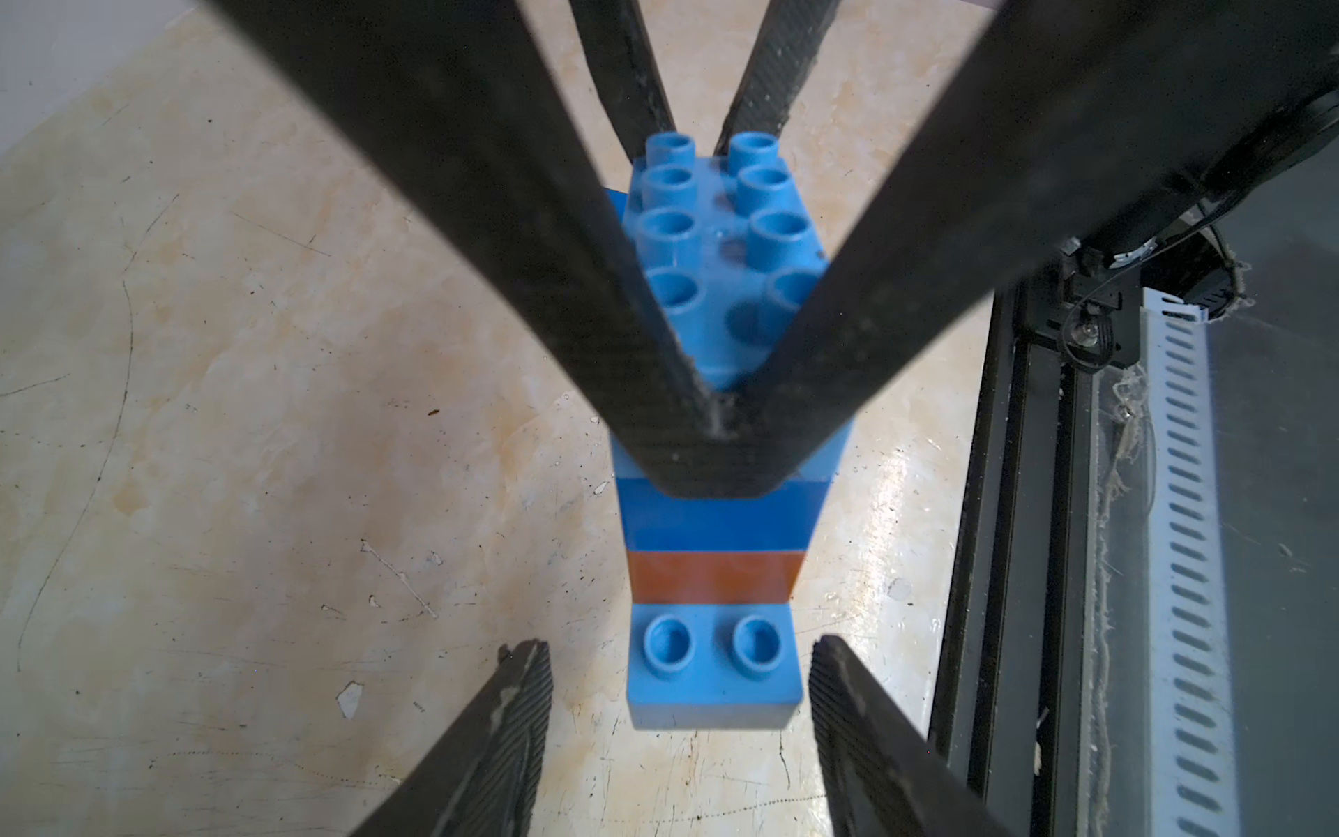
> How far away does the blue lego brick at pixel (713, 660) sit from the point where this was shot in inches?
approx. 3.2 inches
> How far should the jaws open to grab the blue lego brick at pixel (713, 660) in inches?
approx. 0.8 inches
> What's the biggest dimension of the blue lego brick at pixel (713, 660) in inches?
approx. 1.2 inches
